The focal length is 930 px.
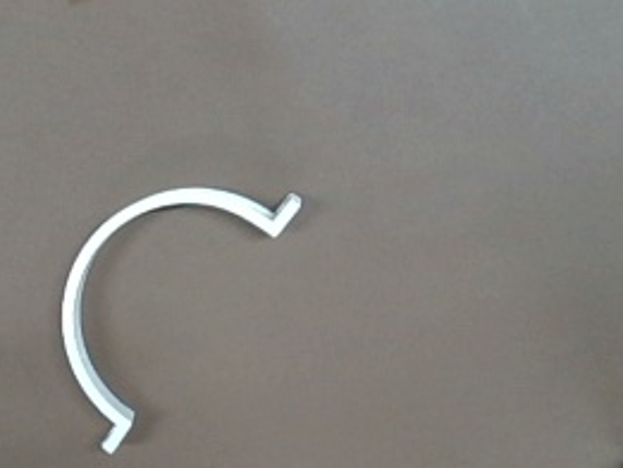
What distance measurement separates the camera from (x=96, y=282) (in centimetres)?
57.5

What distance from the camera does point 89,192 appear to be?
569 mm

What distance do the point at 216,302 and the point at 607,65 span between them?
281 mm

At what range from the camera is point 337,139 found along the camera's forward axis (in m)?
0.579

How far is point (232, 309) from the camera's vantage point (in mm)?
585

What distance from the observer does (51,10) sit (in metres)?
0.554

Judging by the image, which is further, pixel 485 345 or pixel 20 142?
pixel 485 345

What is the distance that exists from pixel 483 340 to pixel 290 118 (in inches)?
7.31

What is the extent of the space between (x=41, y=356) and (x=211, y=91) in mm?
200

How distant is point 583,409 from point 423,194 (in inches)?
6.78

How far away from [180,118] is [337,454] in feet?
0.778

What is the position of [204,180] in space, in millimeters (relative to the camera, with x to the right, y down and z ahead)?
(-68, -33, 575)

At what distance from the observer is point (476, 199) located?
0.592 metres

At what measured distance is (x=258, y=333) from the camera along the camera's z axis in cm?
58.8

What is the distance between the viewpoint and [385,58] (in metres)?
0.577

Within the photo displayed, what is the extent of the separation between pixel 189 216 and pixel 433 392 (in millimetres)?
191

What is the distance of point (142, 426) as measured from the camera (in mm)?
588

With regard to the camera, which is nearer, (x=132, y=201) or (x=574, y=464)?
(x=132, y=201)

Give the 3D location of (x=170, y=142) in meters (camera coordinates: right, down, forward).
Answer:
(-0.088, -0.057, 0.570)

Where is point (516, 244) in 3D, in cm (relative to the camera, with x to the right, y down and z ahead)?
(12.6, 0.7, 59.7)
